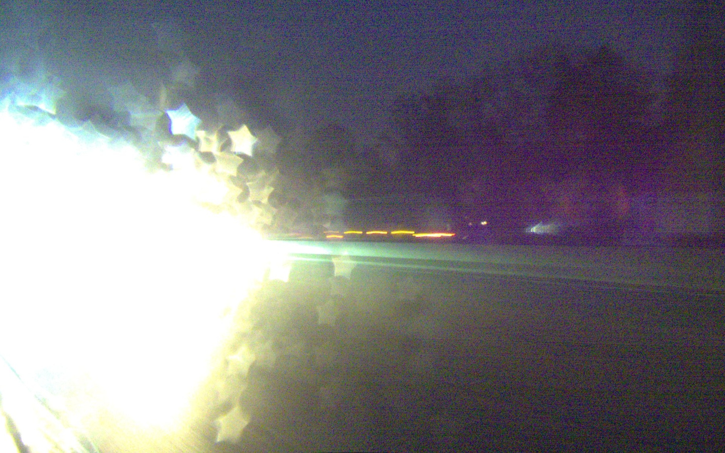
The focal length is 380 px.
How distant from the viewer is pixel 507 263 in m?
11.9

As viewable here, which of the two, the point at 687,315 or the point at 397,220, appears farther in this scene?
the point at 397,220

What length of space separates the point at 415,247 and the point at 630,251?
6.64 m

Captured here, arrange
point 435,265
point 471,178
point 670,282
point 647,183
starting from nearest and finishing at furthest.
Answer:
point 670,282, point 435,265, point 647,183, point 471,178

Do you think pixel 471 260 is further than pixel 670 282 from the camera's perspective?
Yes

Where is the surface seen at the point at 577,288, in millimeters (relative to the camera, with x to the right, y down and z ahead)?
(5159, 1449, 8827)

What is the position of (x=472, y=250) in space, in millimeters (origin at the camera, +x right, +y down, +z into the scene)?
(3907, 821, 12775)

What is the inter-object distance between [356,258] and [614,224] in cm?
2725

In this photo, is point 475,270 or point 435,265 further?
point 435,265

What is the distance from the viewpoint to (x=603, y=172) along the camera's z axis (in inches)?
1530

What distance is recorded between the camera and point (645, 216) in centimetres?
3183

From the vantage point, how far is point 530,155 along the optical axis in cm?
5301

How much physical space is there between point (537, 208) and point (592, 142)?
57.5 feet

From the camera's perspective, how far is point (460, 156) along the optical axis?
195 ft

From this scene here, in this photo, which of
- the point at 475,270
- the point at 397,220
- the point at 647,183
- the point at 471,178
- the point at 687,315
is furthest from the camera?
the point at 471,178

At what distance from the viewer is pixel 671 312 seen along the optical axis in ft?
20.8

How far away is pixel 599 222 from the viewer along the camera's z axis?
109ft

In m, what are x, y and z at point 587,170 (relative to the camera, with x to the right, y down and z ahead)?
(24.85, -5.72, 40.53)

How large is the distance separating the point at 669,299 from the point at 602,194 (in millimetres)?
34487

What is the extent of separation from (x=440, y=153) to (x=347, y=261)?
52.9 metres

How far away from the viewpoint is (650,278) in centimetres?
940

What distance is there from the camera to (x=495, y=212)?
139ft

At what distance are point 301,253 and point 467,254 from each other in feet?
29.4
